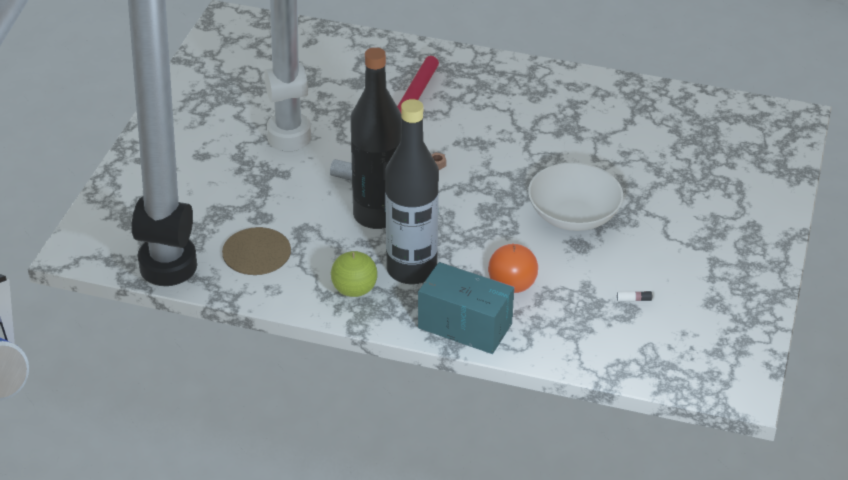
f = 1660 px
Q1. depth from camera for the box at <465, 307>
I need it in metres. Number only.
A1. 2.31

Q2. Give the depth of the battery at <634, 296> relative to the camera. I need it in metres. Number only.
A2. 2.41

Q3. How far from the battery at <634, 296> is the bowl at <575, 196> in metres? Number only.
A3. 0.24

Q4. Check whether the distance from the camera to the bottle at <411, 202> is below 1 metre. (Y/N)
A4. N

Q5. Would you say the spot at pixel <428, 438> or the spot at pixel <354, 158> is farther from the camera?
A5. spot at pixel <428, 438>

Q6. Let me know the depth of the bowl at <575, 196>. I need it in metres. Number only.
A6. 2.59

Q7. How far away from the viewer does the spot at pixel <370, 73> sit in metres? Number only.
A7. 2.37

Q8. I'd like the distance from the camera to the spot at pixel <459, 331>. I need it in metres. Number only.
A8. 2.34

